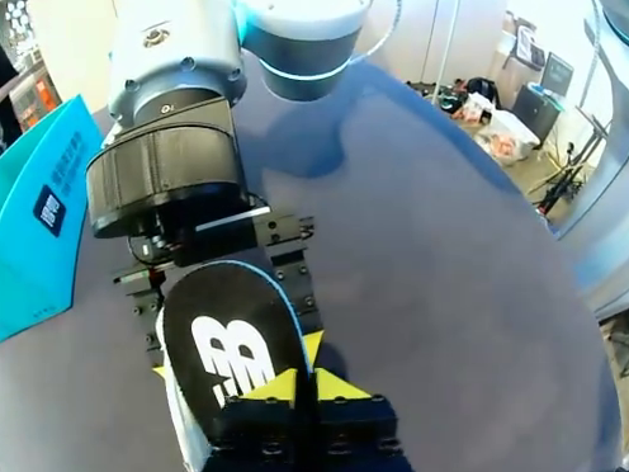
What's the distance from my viewpoint to pixel [507, 381]? Reply in plain English.
Answer:
I'd estimate 18.0 cm.
What's the distance from my viewpoint to pixel [487, 249]? Reply in plain English.
Answer:
I'd estimate 26.5 cm.
What's the distance from my viewpoint to pixel [329, 339]? Reply in plain English.
Answer:
I'd estimate 21.0 cm.
What's the distance from my viewpoint to pixel [105, 159]? Reply in plain English.
Answer:
I'd estimate 7.4 cm.
